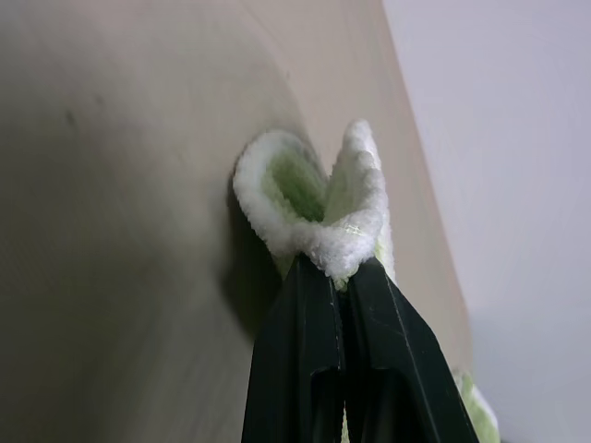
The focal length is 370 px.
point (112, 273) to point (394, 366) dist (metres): 0.058
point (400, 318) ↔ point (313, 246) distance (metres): 0.023
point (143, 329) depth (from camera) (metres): 0.079
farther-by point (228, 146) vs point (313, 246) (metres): 0.037
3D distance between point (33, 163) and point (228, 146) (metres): 0.058
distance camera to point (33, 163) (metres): 0.066
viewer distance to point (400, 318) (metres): 0.065
